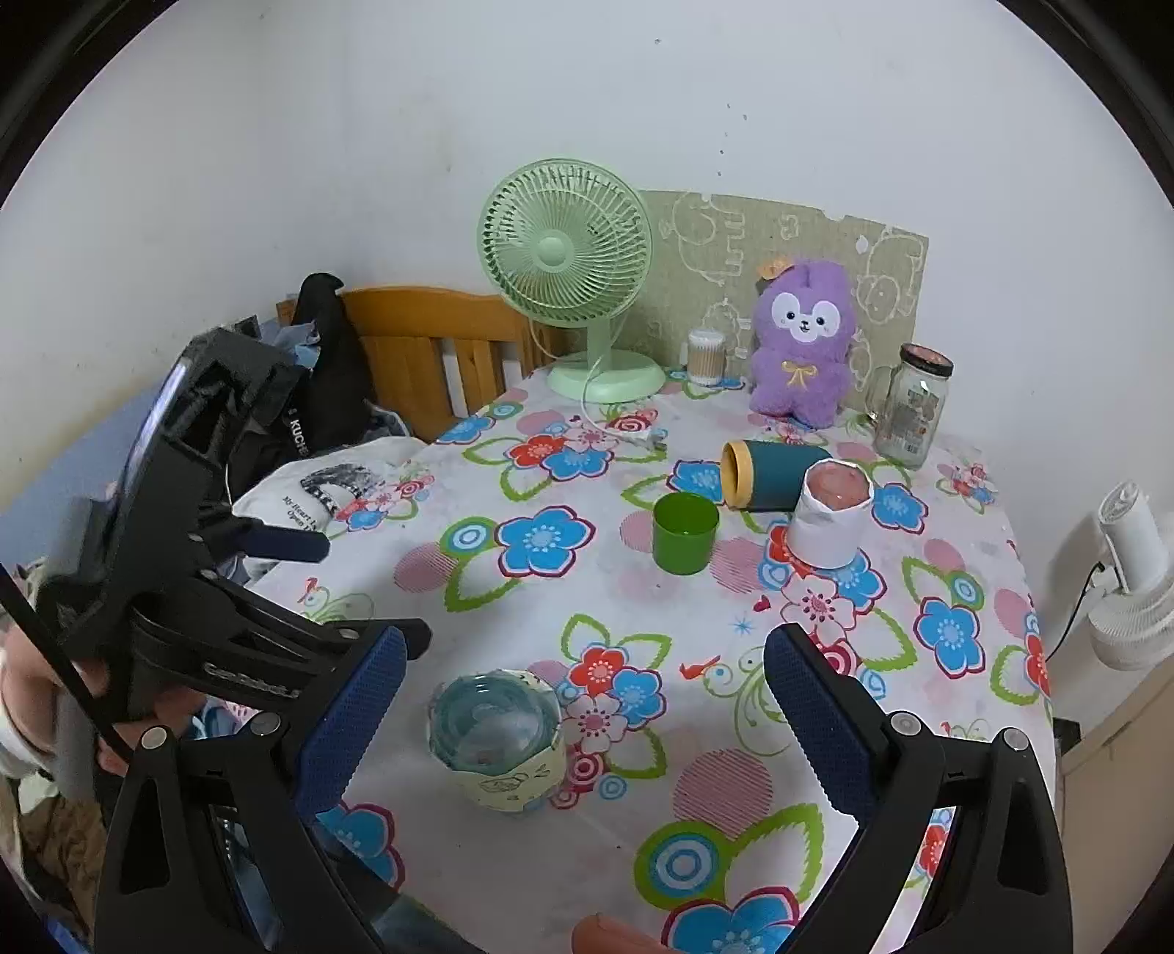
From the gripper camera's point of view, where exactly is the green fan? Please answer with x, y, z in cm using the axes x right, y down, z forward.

(-2.2, -29.1, 44.5)

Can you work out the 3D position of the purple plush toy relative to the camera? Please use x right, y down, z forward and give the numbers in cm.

(27.9, -23.0, 49.0)

